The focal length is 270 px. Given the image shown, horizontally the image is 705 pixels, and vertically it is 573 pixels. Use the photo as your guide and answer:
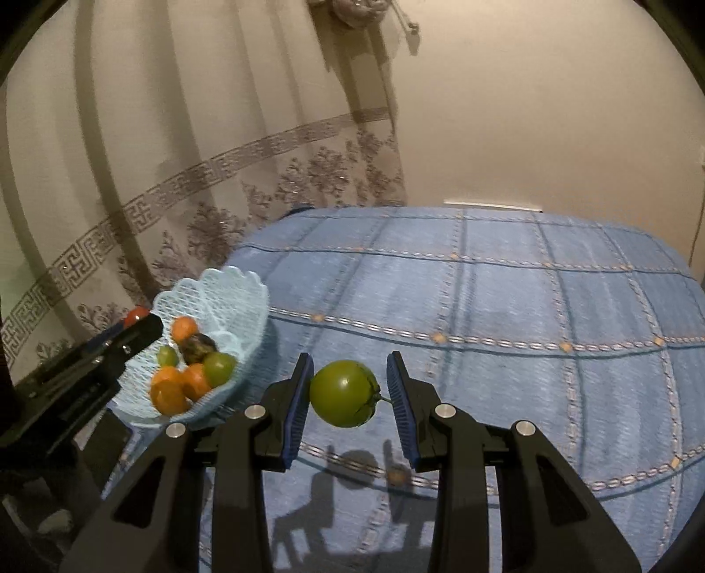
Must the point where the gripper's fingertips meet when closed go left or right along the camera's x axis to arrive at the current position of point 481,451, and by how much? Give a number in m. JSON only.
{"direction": "right", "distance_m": 0.034}

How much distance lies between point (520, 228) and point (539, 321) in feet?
0.617

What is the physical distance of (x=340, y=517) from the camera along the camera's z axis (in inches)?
5.25

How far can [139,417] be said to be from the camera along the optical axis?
176 mm

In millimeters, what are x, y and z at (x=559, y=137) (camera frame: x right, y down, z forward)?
(729, -534, 618)

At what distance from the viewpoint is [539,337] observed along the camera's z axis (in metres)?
0.200

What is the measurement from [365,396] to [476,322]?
0.577 feet

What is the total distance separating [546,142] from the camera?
0.660 meters

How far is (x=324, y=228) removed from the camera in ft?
1.467

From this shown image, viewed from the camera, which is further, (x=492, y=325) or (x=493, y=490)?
(x=492, y=325)

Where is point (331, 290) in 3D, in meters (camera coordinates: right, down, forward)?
(-0.022, -0.001, 0.312)

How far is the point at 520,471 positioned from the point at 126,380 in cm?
34.2

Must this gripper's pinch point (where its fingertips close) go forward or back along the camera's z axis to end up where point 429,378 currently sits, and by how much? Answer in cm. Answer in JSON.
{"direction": "forward", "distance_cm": 7.6}

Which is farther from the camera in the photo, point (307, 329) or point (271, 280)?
point (271, 280)

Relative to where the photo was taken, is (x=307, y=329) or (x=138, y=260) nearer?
(x=307, y=329)

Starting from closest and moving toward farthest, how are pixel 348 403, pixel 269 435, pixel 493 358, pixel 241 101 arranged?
pixel 269 435
pixel 348 403
pixel 493 358
pixel 241 101

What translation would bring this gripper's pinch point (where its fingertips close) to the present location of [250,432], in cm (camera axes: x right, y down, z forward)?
(-3.0, 0.4, -6.3)

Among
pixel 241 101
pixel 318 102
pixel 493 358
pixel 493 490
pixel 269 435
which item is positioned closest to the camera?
pixel 269 435

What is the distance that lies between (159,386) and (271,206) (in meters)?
0.496

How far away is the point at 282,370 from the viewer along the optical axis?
0.241 metres

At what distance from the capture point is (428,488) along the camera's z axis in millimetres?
138

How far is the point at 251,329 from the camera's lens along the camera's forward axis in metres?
0.274

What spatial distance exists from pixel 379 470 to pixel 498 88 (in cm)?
106.3

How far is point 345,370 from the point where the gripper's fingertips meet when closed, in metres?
0.027

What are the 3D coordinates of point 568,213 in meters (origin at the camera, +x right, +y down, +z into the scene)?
(0.840, -0.298, 0.762)

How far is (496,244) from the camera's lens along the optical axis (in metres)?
0.321

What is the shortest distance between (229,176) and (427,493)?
512 mm
